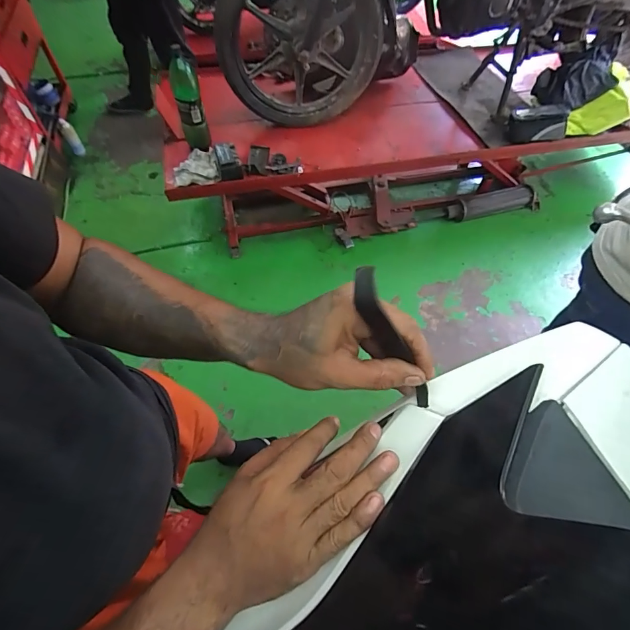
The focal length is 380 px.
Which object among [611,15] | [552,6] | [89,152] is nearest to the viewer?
[552,6]

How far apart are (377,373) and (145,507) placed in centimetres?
25.1

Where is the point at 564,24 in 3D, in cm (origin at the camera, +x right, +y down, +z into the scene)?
(87.8, -102.1, 135.2)

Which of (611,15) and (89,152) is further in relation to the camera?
(89,152)

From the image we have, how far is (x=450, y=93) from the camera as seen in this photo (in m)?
1.624

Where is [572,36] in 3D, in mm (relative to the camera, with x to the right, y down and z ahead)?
(941, -1019, 1404)

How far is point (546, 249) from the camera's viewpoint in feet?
5.805

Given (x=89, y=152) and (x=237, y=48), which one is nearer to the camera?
(x=237, y=48)

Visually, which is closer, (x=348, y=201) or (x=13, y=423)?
(x=13, y=423)

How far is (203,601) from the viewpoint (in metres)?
0.267

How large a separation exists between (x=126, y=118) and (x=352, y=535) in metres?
2.796

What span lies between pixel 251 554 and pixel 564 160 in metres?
2.514

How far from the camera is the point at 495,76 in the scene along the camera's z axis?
1747 mm

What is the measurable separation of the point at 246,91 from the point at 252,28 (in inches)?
56.54

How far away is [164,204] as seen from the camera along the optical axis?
76.43 inches

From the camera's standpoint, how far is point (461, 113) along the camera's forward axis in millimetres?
1533

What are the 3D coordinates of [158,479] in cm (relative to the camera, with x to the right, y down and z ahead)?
(-15.6, 16.4, 38.1)

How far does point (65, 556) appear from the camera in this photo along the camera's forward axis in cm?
27.2

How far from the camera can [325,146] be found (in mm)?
1429

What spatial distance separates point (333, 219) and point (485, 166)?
0.772 m

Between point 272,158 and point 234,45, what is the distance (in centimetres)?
34.1

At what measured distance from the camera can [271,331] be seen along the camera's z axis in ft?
0.977

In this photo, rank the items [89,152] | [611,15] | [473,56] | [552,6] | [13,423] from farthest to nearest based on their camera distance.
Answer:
1. [89,152]
2. [473,56]
3. [611,15]
4. [552,6]
5. [13,423]
